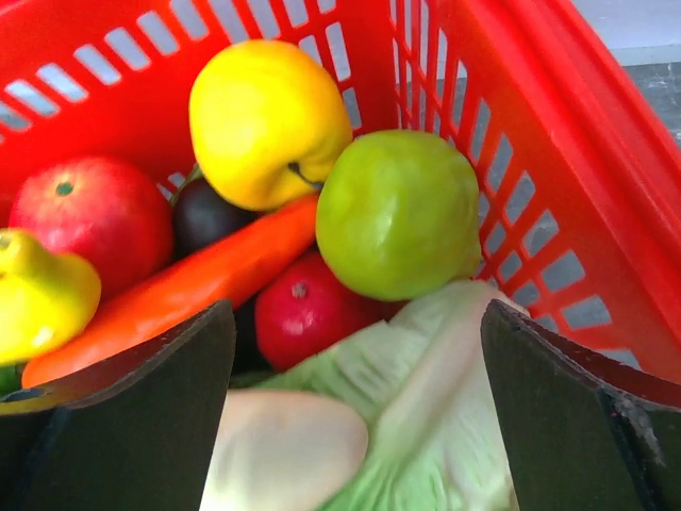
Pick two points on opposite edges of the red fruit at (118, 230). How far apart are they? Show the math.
True size ≈ 7.2 cm
Opposite edges: (42, 171), (162, 265)
Size in pixels = √((162 − 42)² + (265 − 171)²) = 152 px
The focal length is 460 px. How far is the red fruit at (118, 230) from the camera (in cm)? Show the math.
Depth = focal length × true size ÷ size in pixels = 460 × 7.2 ÷ 152 = 21.8 cm
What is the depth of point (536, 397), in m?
0.10
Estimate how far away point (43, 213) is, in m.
0.21
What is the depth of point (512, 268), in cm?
20.5
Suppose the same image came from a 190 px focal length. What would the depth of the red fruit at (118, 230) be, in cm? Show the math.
Depth = focal length × true size ÷ size in pixels = 190 × 7.2 ÷ 152 = 9.0 cm
